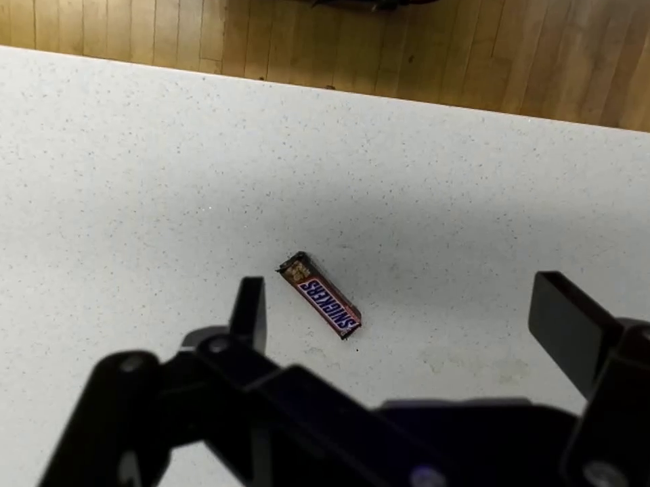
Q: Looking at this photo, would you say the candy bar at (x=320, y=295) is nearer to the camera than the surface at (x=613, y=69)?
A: Yep
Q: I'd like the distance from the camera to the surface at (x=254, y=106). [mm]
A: Looks like 481 millimeters.
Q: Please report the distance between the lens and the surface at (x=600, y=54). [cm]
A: Around 136.3 centimeters.
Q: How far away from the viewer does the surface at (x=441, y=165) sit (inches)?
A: Approximately 20.4 inches.
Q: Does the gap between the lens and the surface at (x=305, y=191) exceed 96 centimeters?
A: Nope
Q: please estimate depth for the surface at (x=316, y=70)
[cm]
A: The depth is 131.6 centimeters.
